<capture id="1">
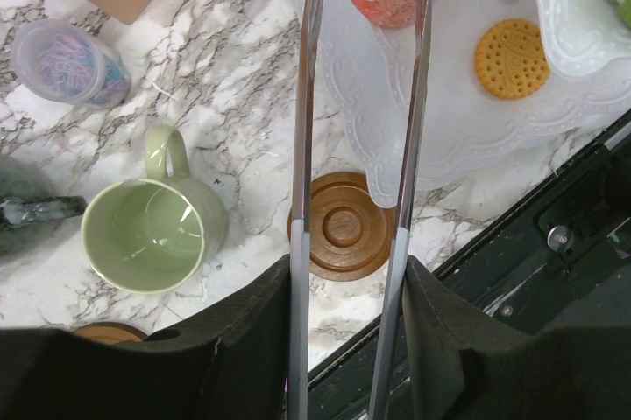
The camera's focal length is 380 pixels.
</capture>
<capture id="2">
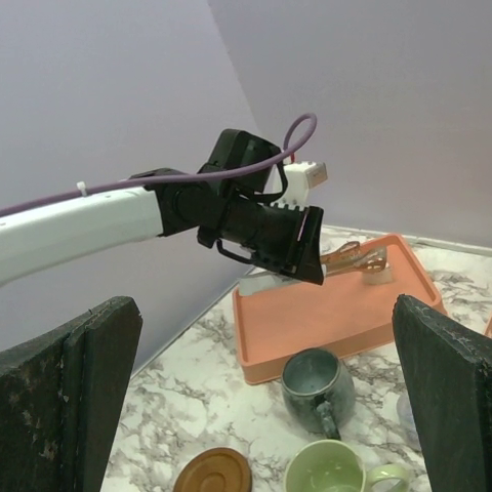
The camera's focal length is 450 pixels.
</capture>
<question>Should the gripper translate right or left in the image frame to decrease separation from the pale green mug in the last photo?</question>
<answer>right</answer>
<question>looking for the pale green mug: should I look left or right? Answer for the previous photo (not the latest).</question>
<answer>left</answer>
